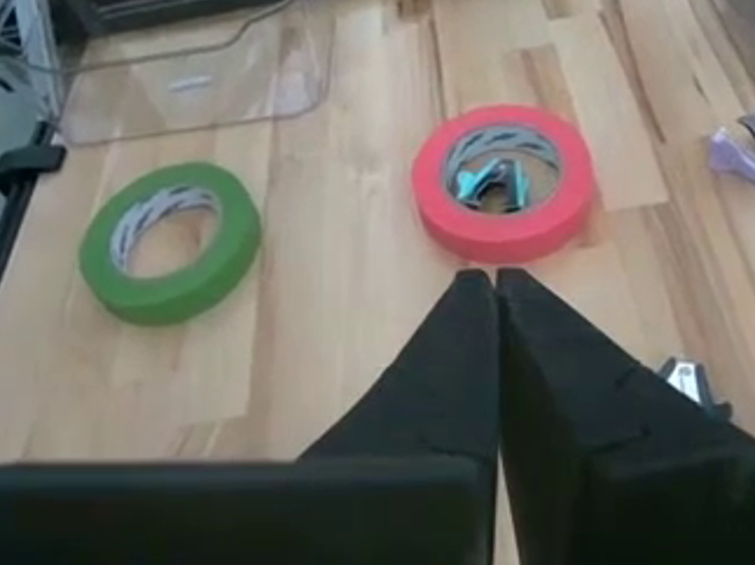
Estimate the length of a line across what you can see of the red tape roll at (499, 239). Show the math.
Real size ≈ 11.8 cm
Opposite edges: (412, 184), (594, 184)
Apparent size = 594 − 412 = 182 px
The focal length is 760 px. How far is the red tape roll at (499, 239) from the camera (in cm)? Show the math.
Depth = focal length × real size / apparent size = 760 × 11.8 / 182 = 49.3 cm
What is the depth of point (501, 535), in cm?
37.1
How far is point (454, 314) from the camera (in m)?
0.089
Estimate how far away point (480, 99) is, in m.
0.583
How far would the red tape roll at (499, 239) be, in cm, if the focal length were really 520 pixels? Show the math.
Depth = focal length × real size / apparent size = 520 × 11.8 / 182 = 33.7 cm
